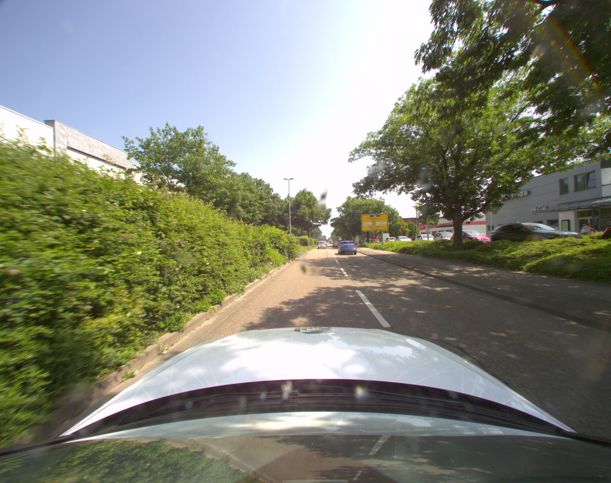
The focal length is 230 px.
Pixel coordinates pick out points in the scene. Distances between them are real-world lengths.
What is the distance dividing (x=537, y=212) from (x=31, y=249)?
129 ft

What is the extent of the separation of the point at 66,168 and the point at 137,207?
2.84 feet

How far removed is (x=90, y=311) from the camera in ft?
7.51

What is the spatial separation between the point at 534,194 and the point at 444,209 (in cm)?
2204

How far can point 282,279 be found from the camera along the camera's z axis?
9326mm

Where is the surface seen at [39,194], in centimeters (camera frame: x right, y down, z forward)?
(-277, -46, 234)

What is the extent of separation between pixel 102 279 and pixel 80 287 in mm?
342

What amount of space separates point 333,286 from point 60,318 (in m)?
6.57

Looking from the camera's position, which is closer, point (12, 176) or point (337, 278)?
point (12, 176)

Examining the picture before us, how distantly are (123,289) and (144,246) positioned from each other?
723 mm

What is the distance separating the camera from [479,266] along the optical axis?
10544 mm

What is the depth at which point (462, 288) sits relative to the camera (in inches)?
282

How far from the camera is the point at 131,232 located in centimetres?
312

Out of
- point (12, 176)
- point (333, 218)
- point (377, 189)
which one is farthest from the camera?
point (333, 218)

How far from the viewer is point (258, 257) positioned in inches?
365

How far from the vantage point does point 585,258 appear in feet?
24.4

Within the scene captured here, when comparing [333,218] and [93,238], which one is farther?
[333,218]

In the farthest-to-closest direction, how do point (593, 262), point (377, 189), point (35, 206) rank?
point (377, 189)
point (593, 262)
point (35, 206)

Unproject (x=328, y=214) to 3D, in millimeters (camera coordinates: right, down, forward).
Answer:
(5158, -6990, 61740)

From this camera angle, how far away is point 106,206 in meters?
2.99

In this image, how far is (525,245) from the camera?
35.4 feet

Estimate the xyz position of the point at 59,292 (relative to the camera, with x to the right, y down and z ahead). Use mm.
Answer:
(-2229, 455, 2031)

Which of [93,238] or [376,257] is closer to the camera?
[93,238]
